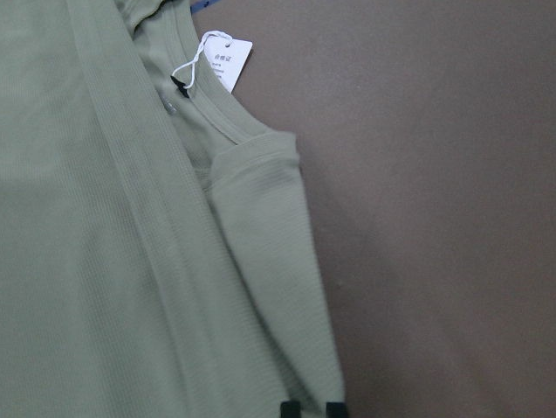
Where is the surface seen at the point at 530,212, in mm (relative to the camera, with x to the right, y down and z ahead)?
(138, 2, 221)

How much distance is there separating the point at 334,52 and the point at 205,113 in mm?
101

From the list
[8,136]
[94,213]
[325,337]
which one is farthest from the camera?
[8,136]

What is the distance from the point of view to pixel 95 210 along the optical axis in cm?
27.7

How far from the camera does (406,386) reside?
20.3cm

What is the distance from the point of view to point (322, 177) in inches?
9.92

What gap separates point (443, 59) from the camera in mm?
266

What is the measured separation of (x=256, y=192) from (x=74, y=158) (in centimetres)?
15.1

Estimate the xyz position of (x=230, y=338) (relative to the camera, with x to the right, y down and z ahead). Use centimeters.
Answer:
(-2.3, 6.2, 19.4)

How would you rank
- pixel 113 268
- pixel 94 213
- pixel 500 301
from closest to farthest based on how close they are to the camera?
pixel 500 301 < pixel 113 268 < pixel 94 213

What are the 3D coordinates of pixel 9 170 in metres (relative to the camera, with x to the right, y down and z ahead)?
(-0.202, -0.029, 0.303)

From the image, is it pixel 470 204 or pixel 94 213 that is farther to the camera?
pixel 94 213

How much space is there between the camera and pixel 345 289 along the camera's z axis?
0.226m

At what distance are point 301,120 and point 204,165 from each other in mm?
71

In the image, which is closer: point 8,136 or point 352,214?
point 352,214

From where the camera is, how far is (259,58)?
29.6cm

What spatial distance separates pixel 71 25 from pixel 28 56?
0.044 meters

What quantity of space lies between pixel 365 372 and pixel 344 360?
12 millimetres

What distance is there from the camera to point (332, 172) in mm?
252

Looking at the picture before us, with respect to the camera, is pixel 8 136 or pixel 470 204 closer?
pixel 470 204

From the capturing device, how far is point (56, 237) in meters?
0.276

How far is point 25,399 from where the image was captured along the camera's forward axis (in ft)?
0.781
